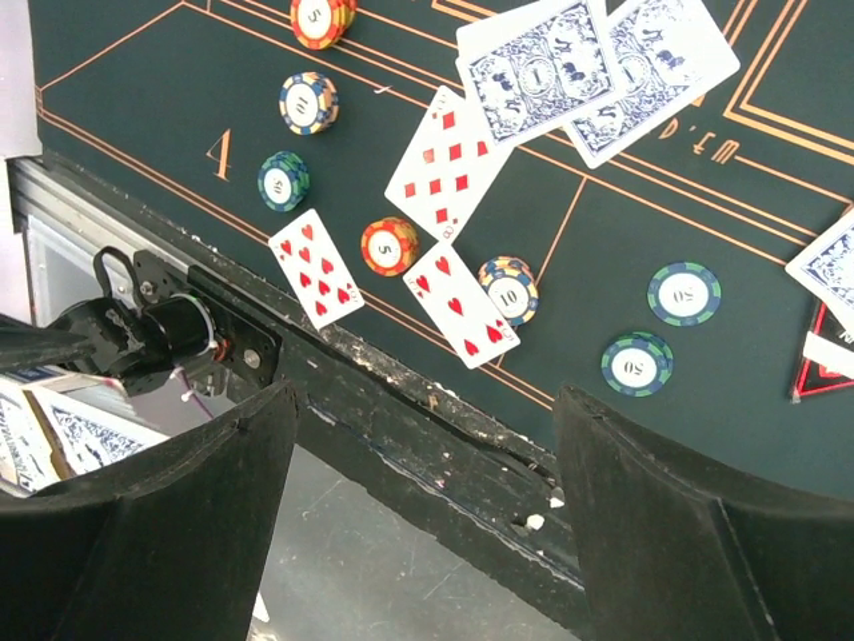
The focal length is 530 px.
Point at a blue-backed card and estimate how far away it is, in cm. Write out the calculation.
Pixel: (674, 54)
Edge pixels: (610, 32), (668, 117)
Span in pixels = √((668 − 610)² + (117 − 32)²) = 103 px
Physical span ≈ 5.6 cm
Distance from the camera = focal length × physical span / span in pixels = 530 × 5.6 / 103 = 28.8 cm
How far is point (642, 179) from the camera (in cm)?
30.2
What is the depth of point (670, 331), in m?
0.324
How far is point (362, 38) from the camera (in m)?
0.351
